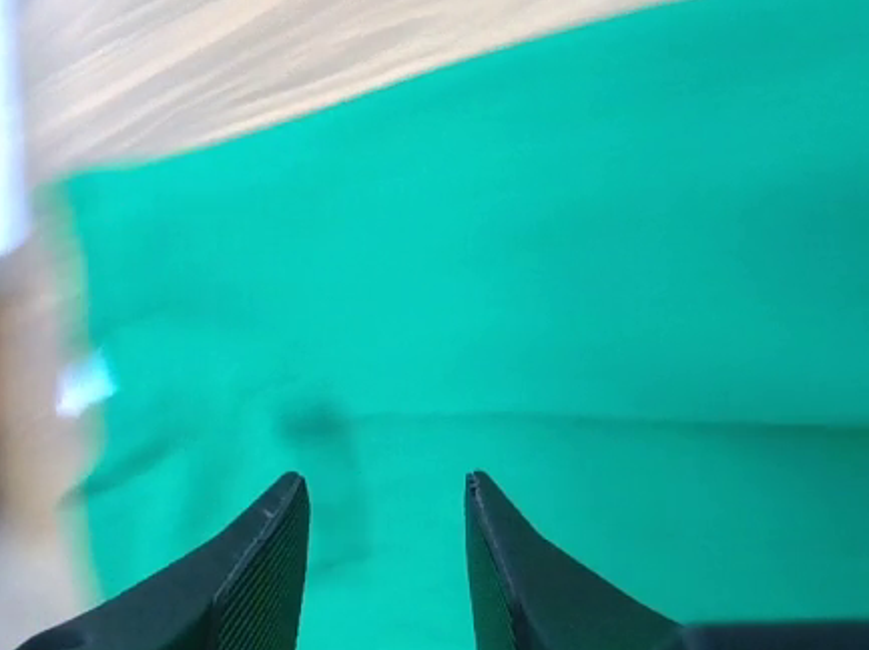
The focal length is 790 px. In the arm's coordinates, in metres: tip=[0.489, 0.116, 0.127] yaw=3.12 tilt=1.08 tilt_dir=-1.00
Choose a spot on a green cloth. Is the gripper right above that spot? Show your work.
Green cloth: pixel (687, 267)
Where the gripper would land: (666, 438)
Gap right in the picture: about 0.007 m
Gap up in the picture: about 0.047 m
Picture right, in the arm's axes = (cos(yaw), sin(yaw)) = (cos(3.12), sin(3.12)) = (-1.000, 0.022)
Picture up, in the arm's axes = (-sin(yaw), cos(yaw)) = (-0.022, -1.000)
Move = gap right * picture right + gap up * picture up = 0.007 * (-1.000, 0.022) + 0.047 * (-0.022, -1.000) = (-0.008, -0.047) m
Goal = tip + move = (0.489, 0.116) + (-0.008, -0.047) = (0.481, 0.069) m
Distance to move = sqrt((-0.008)^2 + (-0.047)^2) = 0.048 m
Lined up (within 0.02 m)? 0.048 >= 0.02, so no
